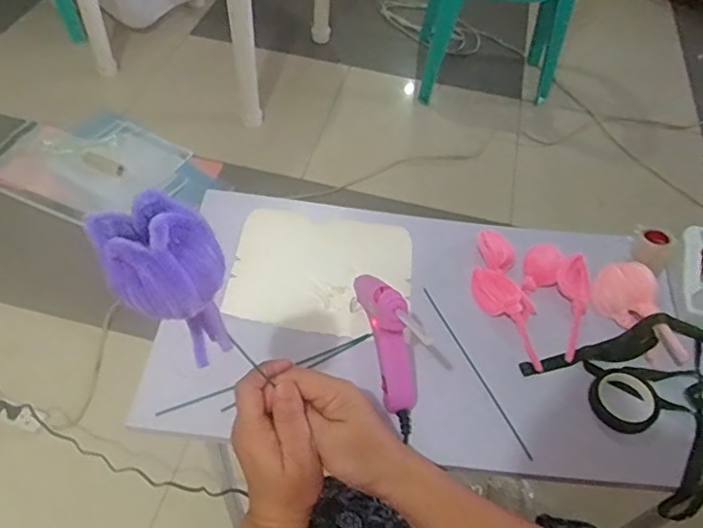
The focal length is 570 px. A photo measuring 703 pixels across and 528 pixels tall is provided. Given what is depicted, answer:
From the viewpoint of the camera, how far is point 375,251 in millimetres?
610

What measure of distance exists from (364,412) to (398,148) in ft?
4.505

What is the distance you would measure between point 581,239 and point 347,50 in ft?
5.883

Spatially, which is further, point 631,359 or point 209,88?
point 209,88

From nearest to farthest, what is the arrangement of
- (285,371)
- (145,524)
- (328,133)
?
(285,371) → (145,524) → (328,133)

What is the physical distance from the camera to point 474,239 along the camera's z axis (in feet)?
2.009

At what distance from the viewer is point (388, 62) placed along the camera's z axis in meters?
2.131

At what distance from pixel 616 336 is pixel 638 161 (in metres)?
1.323

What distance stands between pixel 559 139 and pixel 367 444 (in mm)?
1539

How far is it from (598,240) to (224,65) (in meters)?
1.450

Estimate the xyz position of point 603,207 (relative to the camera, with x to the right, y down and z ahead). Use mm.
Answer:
(705, -159, 1603)

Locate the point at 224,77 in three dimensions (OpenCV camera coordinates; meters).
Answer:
(-0.394, -0.578, 1.776)

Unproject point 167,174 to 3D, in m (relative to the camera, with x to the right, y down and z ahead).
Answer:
(-0.496, -0.241, 1.542)

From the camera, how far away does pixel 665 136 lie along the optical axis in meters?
1.697

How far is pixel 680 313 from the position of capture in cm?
55.6

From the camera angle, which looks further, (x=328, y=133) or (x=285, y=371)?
(x=328, y=133)

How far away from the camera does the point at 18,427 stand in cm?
109.8

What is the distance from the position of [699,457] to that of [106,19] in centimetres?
189.0

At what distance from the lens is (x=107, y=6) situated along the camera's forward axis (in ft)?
5.873

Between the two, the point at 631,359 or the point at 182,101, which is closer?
the point at 631,359

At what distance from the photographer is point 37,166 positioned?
5.024 ft

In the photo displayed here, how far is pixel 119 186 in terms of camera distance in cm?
152.4

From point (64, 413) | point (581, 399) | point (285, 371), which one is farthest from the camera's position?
point (64, 413)
